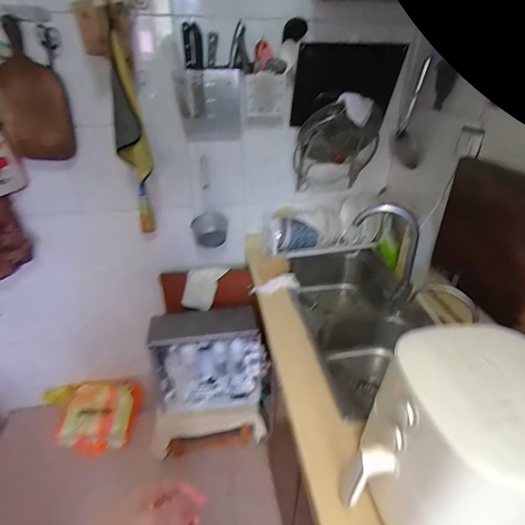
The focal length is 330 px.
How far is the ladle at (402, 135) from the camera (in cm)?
107.4
